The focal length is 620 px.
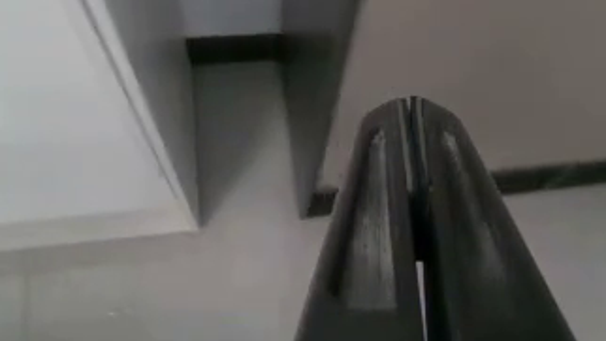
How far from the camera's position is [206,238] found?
989mm

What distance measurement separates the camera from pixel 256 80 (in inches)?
42.52

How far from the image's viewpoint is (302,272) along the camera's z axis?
973mm

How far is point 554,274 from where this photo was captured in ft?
3.322

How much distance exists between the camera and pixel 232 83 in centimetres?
108.4

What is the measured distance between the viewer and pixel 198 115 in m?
1.045
